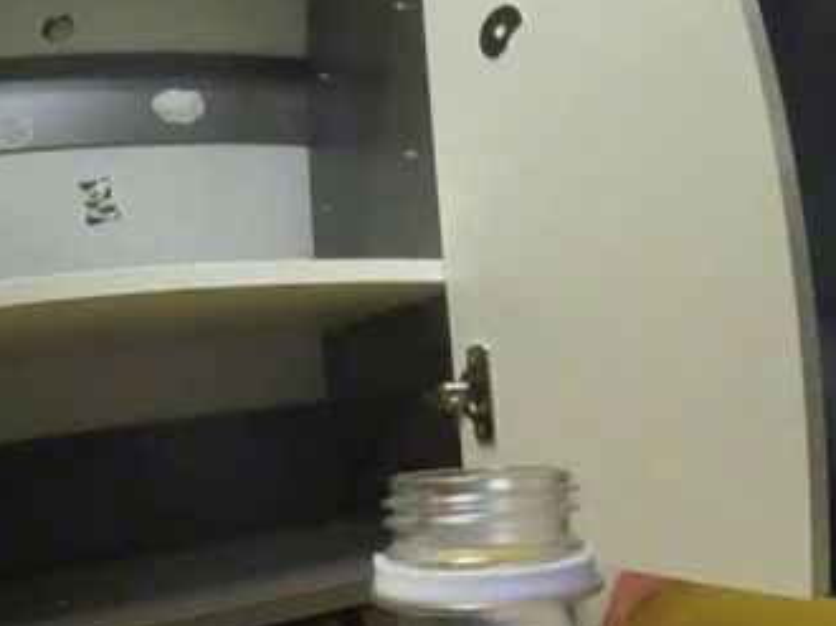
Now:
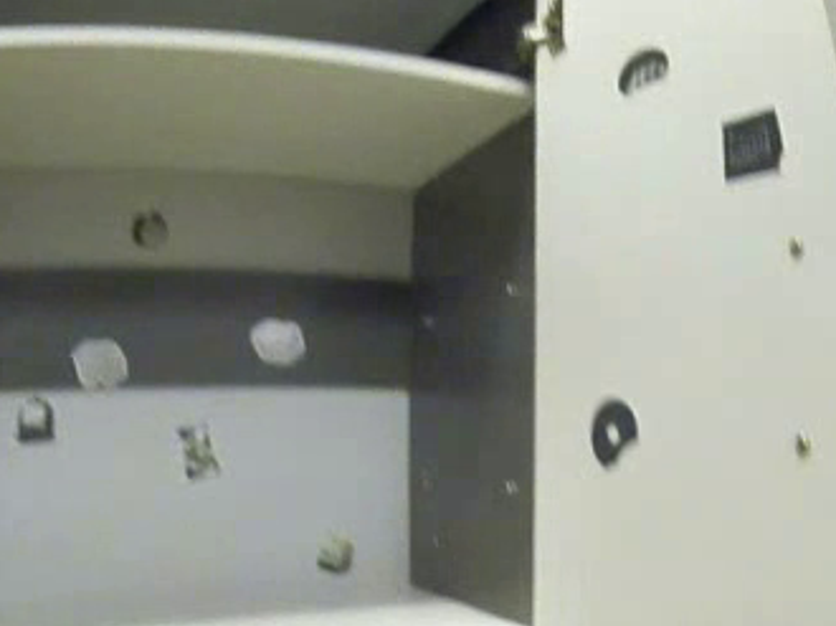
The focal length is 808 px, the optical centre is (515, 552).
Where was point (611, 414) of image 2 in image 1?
[497, 17]
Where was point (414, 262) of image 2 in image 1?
[309, 42]
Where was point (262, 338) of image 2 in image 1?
[163, 103]
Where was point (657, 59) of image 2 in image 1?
out of view
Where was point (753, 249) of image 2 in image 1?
out of view
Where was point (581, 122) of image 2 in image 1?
out of view
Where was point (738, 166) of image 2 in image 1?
out of view
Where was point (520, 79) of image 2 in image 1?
out of view
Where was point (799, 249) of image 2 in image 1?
out of view
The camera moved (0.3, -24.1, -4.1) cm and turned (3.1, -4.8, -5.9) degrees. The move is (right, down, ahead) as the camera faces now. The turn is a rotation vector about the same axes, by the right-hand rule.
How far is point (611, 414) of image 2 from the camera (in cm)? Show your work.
Match in image 1: (497, 17)
Lens distortion: too large to triangulate
Depth ~ 44.1 cm
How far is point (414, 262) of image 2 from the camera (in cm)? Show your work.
Match in image 1: (309, 42)
Lens distortion: too large to triangulate
Depth ~ 72.0 cm
